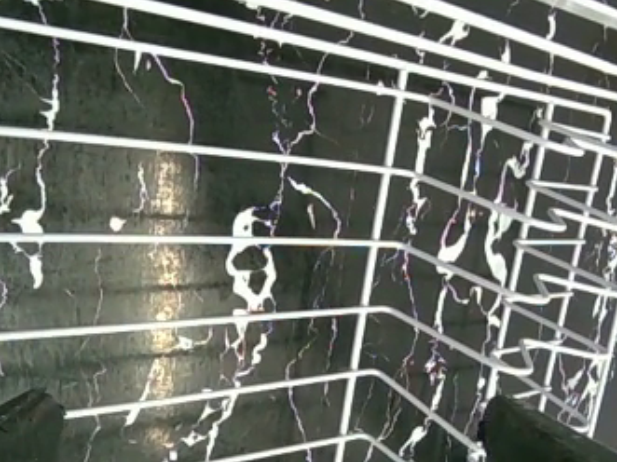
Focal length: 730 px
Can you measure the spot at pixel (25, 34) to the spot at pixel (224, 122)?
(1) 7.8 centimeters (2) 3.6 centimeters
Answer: 1
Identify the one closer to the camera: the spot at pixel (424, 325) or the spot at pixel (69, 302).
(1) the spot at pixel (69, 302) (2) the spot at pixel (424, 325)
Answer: 1
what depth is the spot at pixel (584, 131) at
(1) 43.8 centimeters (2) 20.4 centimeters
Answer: 1
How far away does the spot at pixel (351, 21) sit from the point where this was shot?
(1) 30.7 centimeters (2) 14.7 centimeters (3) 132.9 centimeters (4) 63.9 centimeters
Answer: 1
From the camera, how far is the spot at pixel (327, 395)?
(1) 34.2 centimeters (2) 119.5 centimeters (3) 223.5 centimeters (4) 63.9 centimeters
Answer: 1
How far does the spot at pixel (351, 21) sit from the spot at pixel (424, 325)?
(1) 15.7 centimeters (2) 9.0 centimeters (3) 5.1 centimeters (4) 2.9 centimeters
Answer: 1
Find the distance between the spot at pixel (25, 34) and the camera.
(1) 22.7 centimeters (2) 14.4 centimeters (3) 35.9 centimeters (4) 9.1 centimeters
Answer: 1
